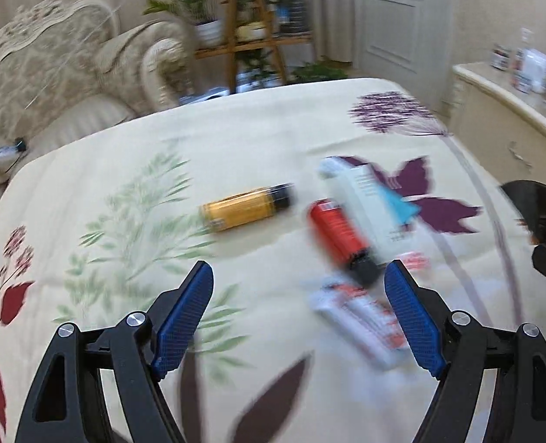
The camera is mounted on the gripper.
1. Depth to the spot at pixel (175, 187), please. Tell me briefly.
25.9 cm or so.
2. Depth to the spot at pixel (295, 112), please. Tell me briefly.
31.7 cm or so.
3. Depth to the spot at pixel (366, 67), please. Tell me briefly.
177.6 cm or so.
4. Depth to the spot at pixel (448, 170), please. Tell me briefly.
21.9 cm or so.
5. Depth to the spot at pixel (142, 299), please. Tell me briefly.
18.5 cm or so.
